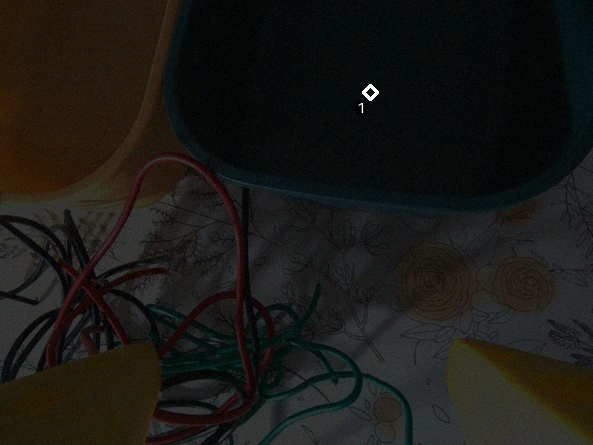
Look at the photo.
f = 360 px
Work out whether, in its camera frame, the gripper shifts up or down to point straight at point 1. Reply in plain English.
In the picture, up.
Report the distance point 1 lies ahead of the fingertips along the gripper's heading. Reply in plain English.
14.1 centimeters or so.
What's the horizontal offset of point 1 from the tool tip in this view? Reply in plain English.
3.9 centimeters to the right or so.
